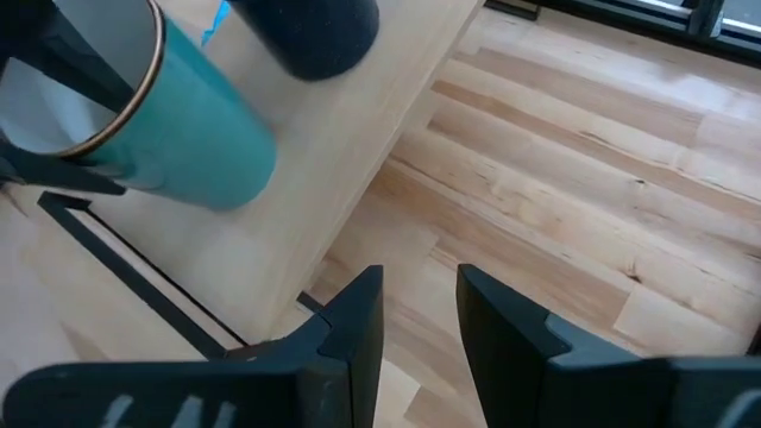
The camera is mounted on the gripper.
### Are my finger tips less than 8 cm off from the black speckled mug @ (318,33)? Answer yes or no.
No.

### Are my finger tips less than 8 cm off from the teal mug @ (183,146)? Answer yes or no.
No.

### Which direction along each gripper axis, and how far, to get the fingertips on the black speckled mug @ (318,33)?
5.5 cm to the left, 7.7 cm up, 16.9 cm forward.

